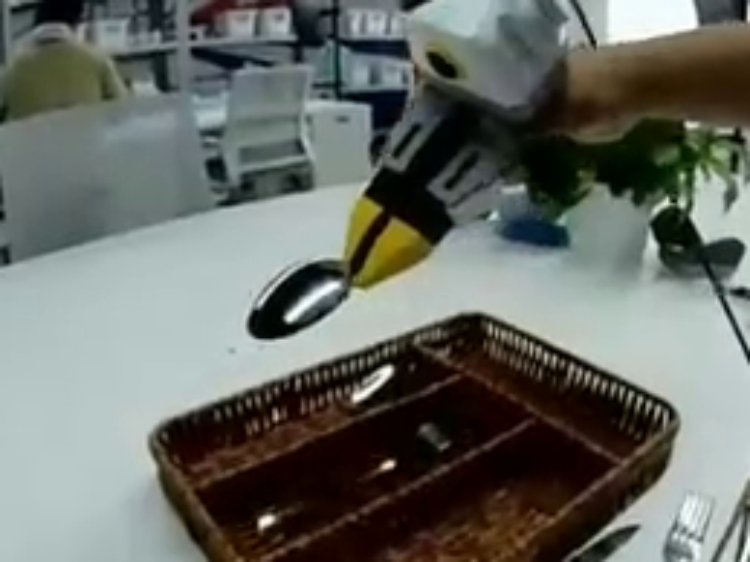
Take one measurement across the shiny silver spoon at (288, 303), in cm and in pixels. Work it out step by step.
Real size ≈ 6.5 cm
Opposite edges: (246, 329), (345, 269)
Size in the image = √((345 - 246)² + (329 - 269)²) = 116 px
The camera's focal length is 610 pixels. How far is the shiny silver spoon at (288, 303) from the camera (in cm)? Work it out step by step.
Distance from the camera = focal length · real size / size in the image = 610 · 6.5 / 116 = 34.2 cm
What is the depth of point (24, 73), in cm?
185.1
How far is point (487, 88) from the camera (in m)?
0.291
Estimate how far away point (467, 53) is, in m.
0.272
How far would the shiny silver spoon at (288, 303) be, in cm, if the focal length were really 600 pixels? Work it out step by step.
Distance from the camera = focal length · real size / size in the image = 600 · 6.5 / 116 = 33.6 cm
